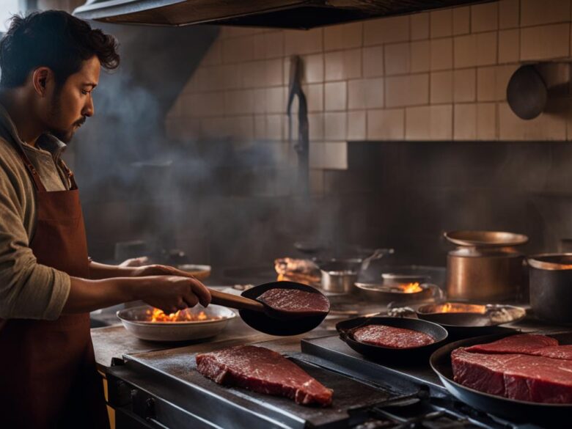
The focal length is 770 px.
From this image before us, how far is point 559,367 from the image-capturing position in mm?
1736

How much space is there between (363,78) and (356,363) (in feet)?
7.98

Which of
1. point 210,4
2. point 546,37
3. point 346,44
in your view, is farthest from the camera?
point 346,44

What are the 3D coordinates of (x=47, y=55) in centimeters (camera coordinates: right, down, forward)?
(-60, -40, 192)

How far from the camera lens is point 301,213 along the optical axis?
4.64 m

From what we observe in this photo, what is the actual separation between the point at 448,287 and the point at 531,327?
0.54 metres

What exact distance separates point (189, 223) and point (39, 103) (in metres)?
2.97

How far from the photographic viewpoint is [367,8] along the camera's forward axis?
2264 mm

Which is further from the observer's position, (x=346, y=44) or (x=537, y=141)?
(x=346, y=44)

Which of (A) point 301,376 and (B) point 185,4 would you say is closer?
(A) point 301,376

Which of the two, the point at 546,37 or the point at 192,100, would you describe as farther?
the point at 192,100

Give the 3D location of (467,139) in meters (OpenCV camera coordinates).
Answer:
(0.85, -0.35, 3.66)

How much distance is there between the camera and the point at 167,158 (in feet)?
17.6

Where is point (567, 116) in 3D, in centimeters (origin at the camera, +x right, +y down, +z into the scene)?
(118, -41, 327)

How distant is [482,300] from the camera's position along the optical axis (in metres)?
3.03

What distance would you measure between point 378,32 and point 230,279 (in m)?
1.53

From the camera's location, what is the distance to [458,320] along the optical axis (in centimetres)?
248

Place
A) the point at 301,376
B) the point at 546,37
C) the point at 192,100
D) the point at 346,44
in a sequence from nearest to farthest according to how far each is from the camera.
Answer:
the point at 301,376, the point at 546,37, the point at 346,44, the point at 192,100

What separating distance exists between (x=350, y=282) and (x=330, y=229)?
140 cm

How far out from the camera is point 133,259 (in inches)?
103

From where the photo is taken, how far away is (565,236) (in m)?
3.47

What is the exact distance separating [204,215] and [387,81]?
1489 mm

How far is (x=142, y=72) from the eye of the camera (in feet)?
16.9
